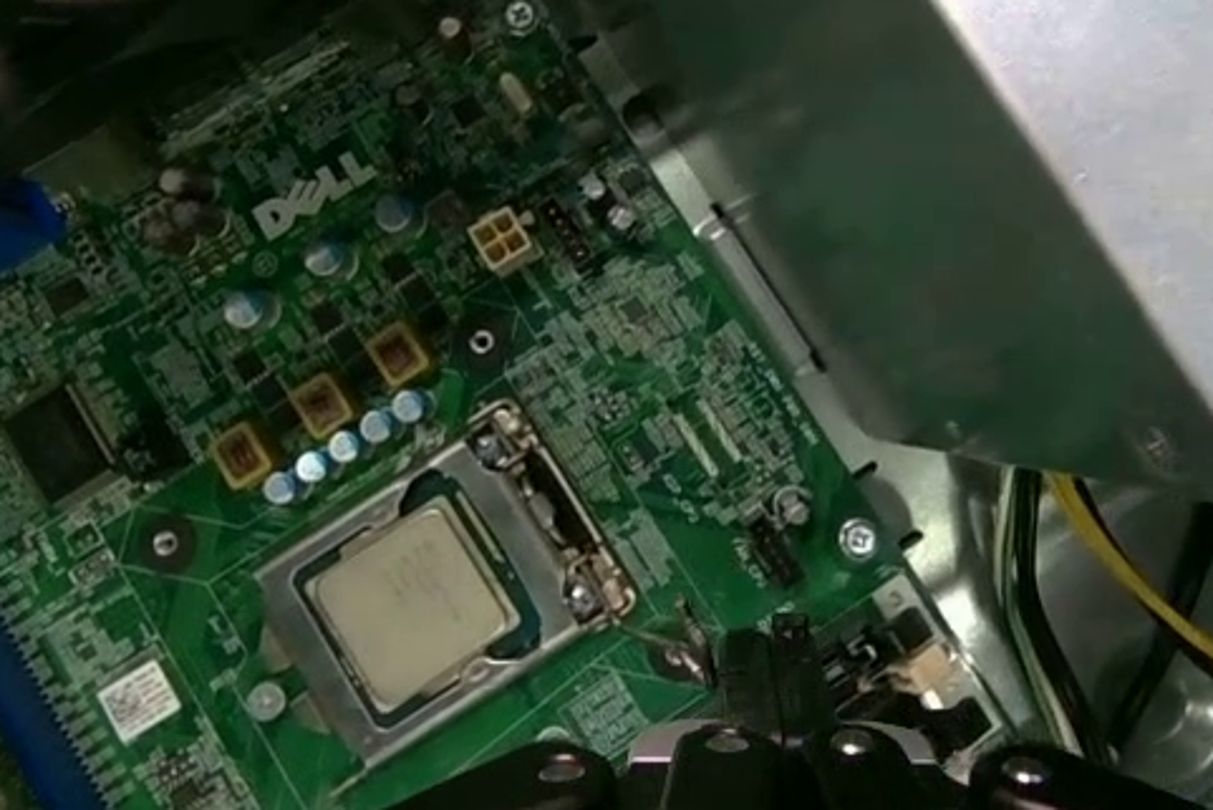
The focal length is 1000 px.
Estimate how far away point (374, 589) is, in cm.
19.5
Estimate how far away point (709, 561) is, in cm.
20.4
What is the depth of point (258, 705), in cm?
19.4
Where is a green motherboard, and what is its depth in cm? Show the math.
Location: (377, 359)
Opposite edges: (14, 636), (704, 257)
Apparent size = √((704 − 14)² + (636 − 257)²) = 787 px
True size ≈ 15.8 cm
Distance = focal length × true size / apparent size = 1000 × 15.8 / 787 = 20.1 cm
